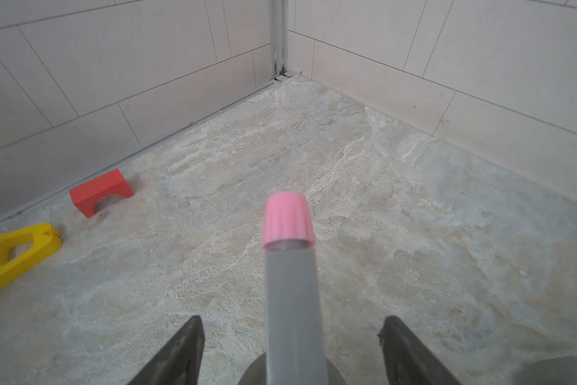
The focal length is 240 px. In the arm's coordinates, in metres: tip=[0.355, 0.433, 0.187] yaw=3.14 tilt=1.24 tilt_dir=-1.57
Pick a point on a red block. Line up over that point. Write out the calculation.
Red block: pixel (102, 192)
Going straight down, the gripper lands: below the picture
Gap right in the picture: about -0.252 m
Gap up in the picture: about 0.188 m
Picture right, in the arm's axes = (cos(yaw), sin(yaw)) = (cos(3.14), sin(3.14)) = (-1.000, 0.002)
Picture up, in the arm's axes = (-sin(yaw), cos(yaw)) = (-0.002, -1.000)
Move = gap right * picture right + gap up * picture up = -0.252 * (-1.000, 0.002) + 0.188 * (-0.002, -1.000) = (0.252, -0.189) m
Target = tip + move = (0.355, 0.433) + (0.252, -0.189) = (0.607, 0.244) m
Length of the move = sqrt(0.252^2 + (-0.189)^2) = 0.315 m
Lined up before moving (within 0.02 m)? 0.315 >= 0.02, so no
